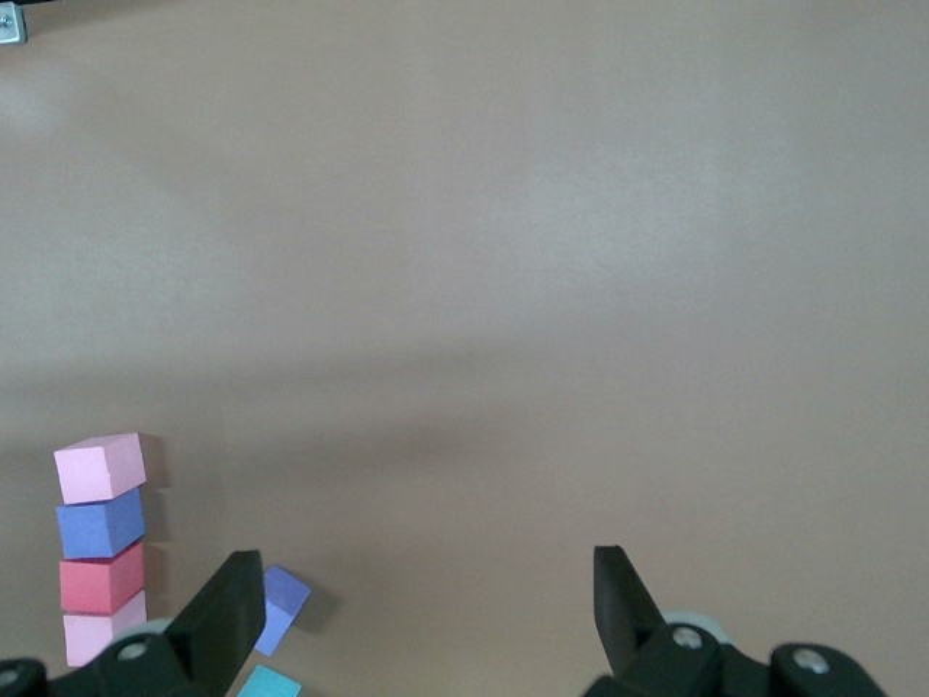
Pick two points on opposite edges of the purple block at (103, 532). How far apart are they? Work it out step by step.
True size ≈ 6.4 cm
Opposite edges: (97, 503), (109, 557)
Apparent size = √((109 - 97)² + (557 - 503)²) = 55 px
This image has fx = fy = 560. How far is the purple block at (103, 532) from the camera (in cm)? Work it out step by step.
Depth = focal length × true size / apparent size = 560 × 6.4 / 55 = 65.2 cm
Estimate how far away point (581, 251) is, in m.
0.608
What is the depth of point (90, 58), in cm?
62.7
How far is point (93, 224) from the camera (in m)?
0.653
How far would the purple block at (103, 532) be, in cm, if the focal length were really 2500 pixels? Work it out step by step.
Depth = focal length × true size / apparent size = 2500 × 6.4 / 55 = 290.9 cm
